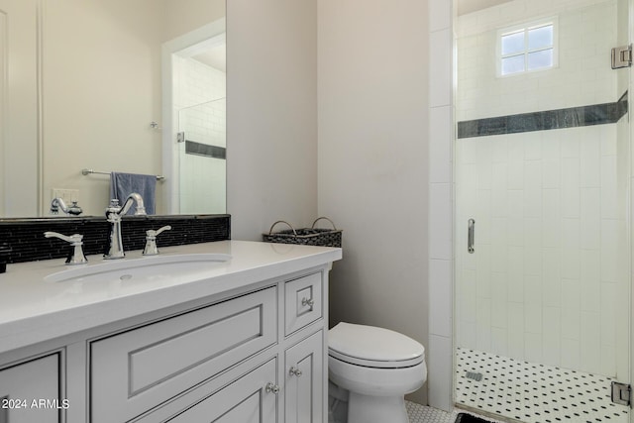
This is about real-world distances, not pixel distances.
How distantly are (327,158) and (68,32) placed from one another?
1.35m

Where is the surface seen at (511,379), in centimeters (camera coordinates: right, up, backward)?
(115, -100, -195)

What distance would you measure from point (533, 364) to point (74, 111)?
8.92 ft

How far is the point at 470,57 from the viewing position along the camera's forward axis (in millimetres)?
2197

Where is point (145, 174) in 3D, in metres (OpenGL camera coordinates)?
(-0.60, 0.13, -1.15)

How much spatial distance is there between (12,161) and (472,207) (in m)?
2.33

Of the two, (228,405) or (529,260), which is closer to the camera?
(228,405)

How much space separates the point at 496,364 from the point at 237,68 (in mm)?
2327

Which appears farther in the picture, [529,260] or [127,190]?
[529,260]

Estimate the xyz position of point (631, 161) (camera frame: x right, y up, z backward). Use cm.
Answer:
(137, 22, -144)

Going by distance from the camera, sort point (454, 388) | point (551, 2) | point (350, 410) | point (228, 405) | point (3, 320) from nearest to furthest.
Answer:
point (3, 320) < point (228, 405) < point (350, 410) < point (454, 388) < point (551, 2)

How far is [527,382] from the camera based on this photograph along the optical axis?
1914 millimetres

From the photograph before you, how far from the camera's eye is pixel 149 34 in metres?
1.17

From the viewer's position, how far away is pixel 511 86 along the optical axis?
2.15 meters

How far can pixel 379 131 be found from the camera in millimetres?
1836

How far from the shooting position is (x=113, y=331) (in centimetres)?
53

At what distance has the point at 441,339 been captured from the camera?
1.66m

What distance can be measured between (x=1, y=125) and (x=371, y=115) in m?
1.55

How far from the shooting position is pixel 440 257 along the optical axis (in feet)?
5.46

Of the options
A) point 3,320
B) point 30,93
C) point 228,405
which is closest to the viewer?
point 3,320

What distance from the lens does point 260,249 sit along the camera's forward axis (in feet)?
3.71

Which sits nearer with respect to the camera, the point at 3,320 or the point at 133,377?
the point at 3,320

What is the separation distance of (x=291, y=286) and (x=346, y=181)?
1.11 meters
